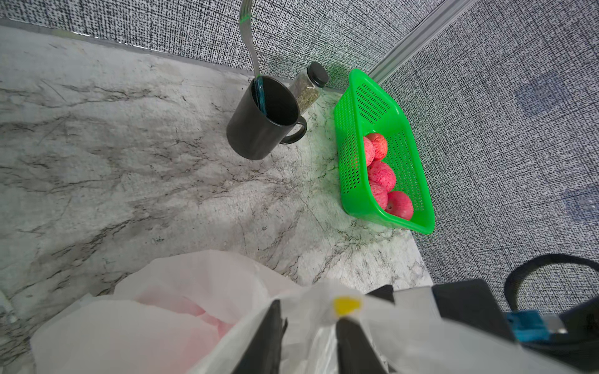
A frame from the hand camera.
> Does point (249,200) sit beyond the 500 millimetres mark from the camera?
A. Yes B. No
B
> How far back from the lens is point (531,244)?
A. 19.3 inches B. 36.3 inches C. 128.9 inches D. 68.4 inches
A
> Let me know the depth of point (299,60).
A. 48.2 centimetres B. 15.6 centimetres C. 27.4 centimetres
A
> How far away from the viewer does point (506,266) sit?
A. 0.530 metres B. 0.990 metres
A
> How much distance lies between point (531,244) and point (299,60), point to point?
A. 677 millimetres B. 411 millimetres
A
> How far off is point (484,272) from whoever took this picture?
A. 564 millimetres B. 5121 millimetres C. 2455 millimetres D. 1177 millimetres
A
